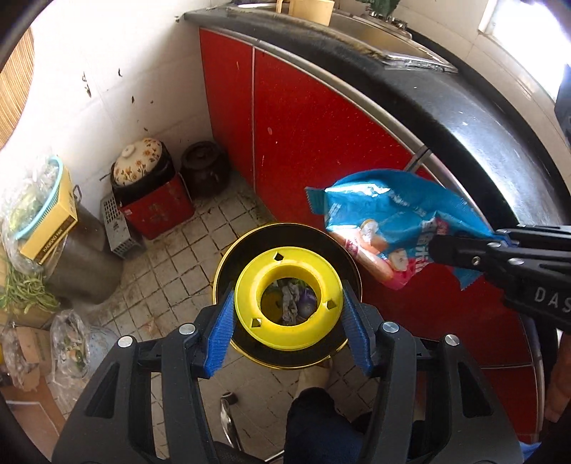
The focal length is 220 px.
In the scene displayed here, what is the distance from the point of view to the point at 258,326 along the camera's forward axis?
99 mm

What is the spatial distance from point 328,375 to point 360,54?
0.87 meters

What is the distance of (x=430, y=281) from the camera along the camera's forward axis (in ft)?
0.98

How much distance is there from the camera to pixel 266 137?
52.7cm

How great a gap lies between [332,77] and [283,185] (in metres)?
0.37

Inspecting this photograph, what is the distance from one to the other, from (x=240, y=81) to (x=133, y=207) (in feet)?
1.83

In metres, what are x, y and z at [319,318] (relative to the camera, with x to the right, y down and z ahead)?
(0.016, 0.043, 0.101)

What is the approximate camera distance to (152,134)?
71.7 cm

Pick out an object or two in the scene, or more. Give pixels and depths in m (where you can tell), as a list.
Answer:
- metal drum (82, 257)
- yellow plastic ring (287, 302)
- floral-lidded pot (143, 168): 0.611 m
- dark pot (205, 171): 0.809 m

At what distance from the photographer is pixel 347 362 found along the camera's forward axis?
2.353 ft

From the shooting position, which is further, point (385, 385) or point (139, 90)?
point (139, 90)

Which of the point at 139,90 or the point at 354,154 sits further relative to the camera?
the point at 139,90

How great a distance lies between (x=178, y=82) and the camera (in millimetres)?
610

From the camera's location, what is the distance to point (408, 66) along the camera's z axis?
20.6cm

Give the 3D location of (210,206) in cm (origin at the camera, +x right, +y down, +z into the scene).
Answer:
(-35.1, -11.5, 95.6)

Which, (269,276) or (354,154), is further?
(354,154)

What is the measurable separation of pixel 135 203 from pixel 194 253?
32.6 cm

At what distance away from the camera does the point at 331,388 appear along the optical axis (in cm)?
67.0
